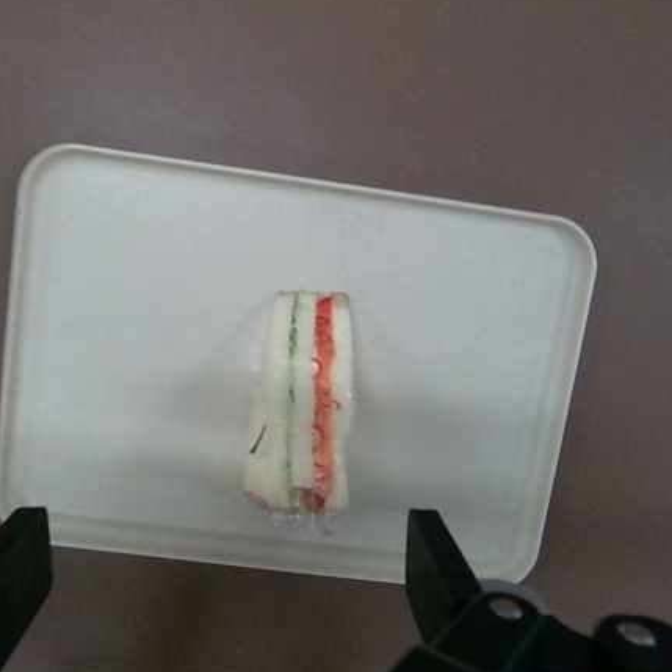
Input: Estimate the tray at (x=133, y=331)'s real width, not how big it looks in the image.
Output: ~270 millimeters
Input: I'm curious how long the sandwich at (x=303, y=409) is.
Output: ~146 millimeters
Input: Measure the width of the sandwich at (x=303, y=409) from the image.
Output: ~67 millimeters
Input: Determine the length of the tray at (x=133, y=331).
Output: ~386 millimeters
